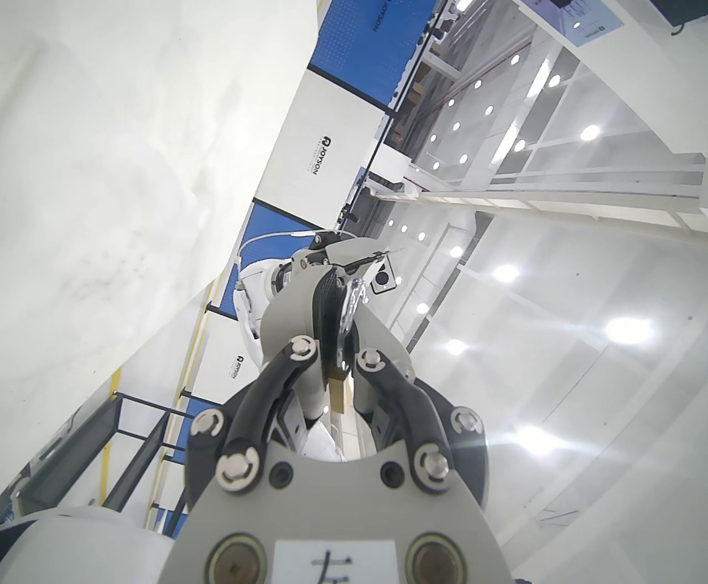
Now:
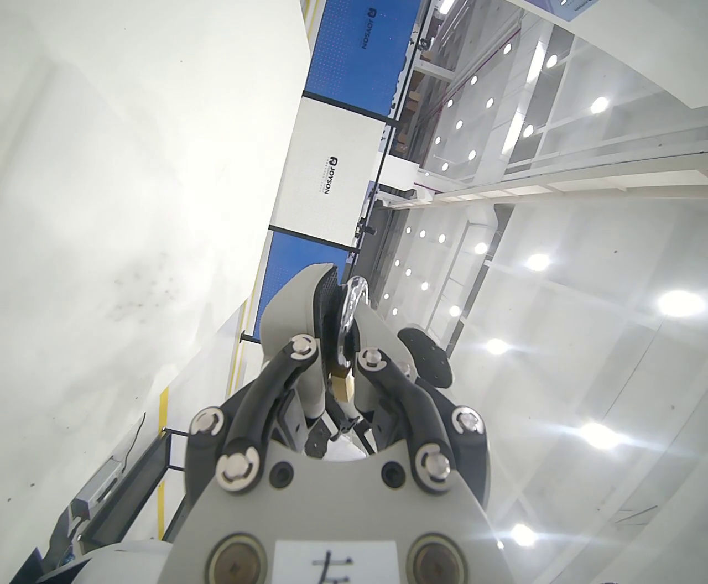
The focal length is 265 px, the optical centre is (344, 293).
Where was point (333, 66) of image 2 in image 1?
[340, 42]
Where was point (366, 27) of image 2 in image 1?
[380, 9]
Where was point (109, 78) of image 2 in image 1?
[101, 59]
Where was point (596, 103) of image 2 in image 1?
[587, 130]
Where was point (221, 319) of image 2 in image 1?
[190, 295]
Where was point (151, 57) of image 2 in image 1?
[148, 38]
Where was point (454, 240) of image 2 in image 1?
[433, 240]
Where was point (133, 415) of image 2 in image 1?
[90, 388]
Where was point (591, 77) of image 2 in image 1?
[587, 104]
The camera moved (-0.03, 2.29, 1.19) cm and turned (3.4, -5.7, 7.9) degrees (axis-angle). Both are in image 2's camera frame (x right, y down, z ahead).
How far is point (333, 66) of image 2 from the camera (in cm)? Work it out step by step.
Same point in image 1: (340, 42)
Lens distortion: too large to triangulate
Depth by eye ≈ 266.1 cm
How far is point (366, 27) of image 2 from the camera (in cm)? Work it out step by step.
Same point in image 1: (380, 9)
Lens distortion: too large to triangulate
Depth by eye ≈ 252.5 cm
